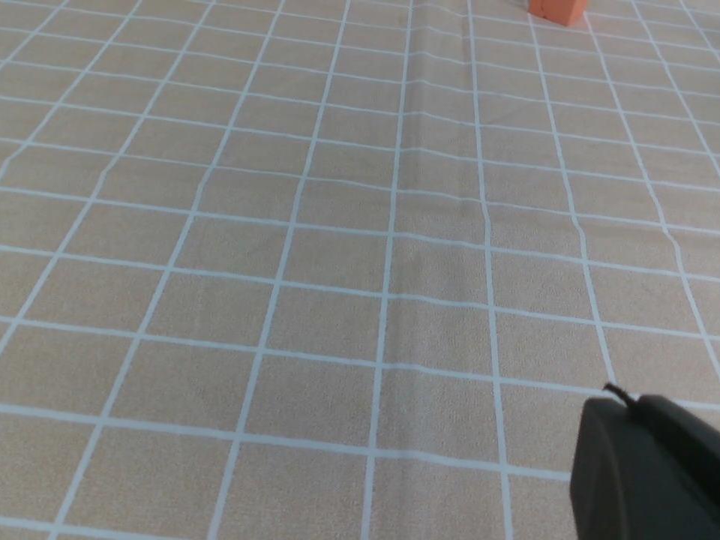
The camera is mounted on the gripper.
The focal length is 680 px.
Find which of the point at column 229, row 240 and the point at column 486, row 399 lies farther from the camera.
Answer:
the point at column 229, row 240
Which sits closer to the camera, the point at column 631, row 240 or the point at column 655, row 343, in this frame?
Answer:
the point at column 655, row 343
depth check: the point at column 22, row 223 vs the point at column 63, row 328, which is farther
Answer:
the point at column 22, row 223
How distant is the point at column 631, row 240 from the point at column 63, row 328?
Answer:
about 27.1 centimetres
